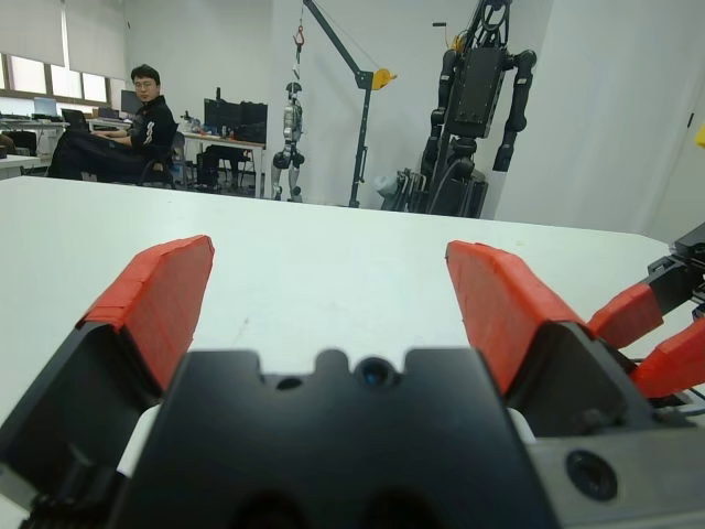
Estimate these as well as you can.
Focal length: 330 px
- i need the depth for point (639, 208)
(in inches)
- Close to 74.6 in.
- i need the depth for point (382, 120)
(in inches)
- Close to 81.1 in.
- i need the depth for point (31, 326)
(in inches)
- Close to 7.7 in.
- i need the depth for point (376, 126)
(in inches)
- Close to 81.6 in.
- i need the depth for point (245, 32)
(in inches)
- Close to 111.7 in.
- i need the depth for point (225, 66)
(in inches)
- Close to 115.9 in.
